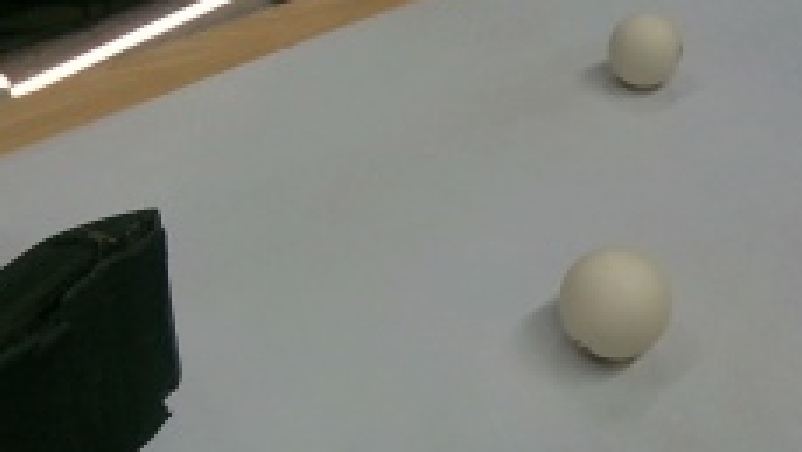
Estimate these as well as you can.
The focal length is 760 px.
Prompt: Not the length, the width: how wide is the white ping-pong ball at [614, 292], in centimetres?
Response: Close to 3.9 centimetres.

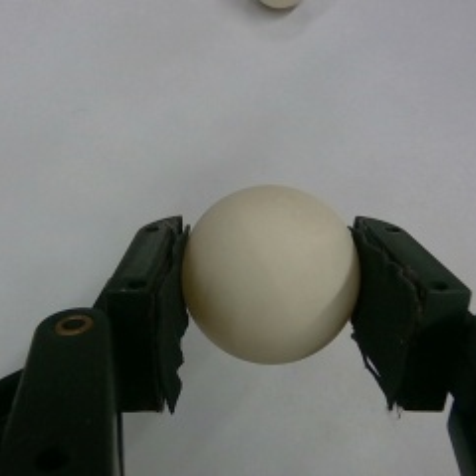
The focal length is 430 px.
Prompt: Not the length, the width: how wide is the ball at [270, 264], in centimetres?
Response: Close to 3.3 centimetres.

